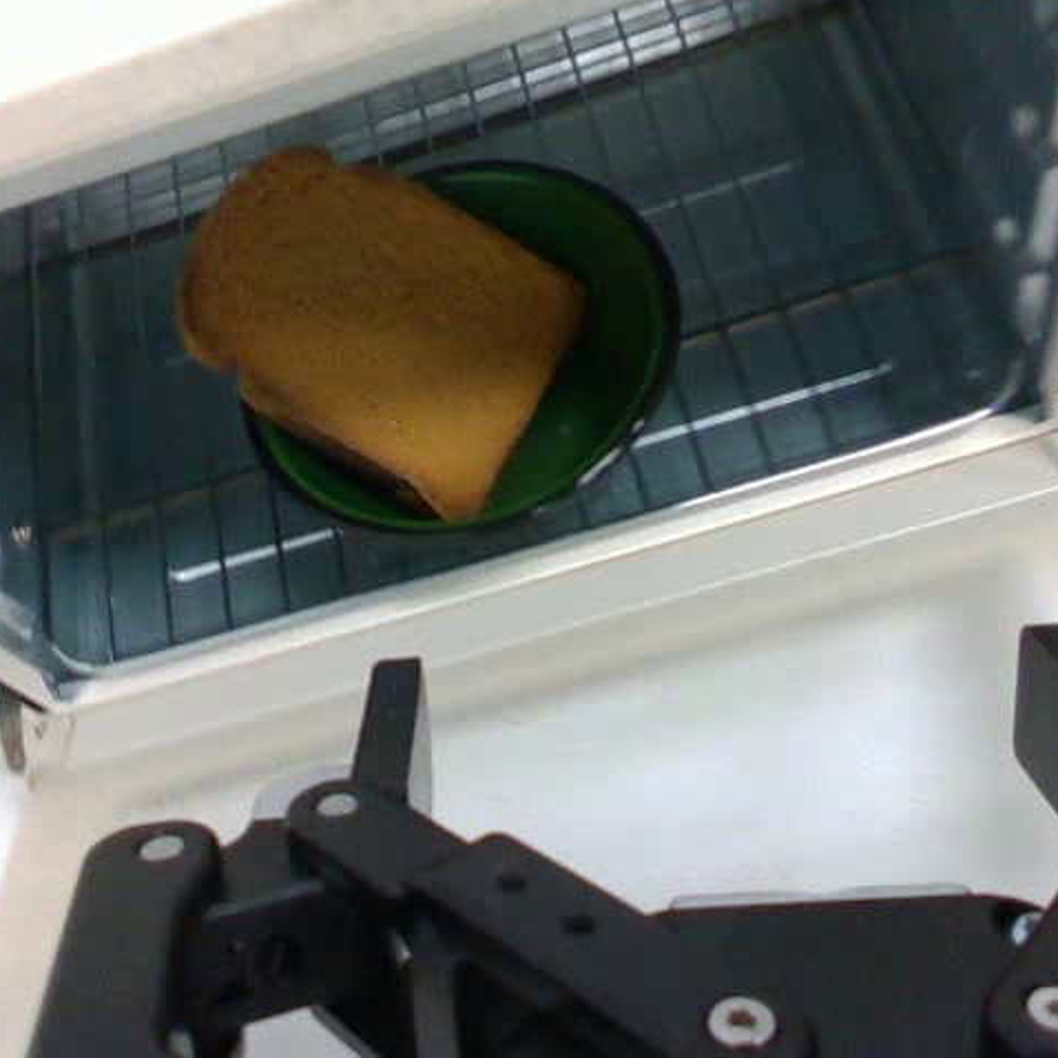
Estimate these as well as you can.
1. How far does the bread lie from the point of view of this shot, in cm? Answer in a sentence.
The depth of the bread is 49.9 cm.
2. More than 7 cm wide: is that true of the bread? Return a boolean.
true
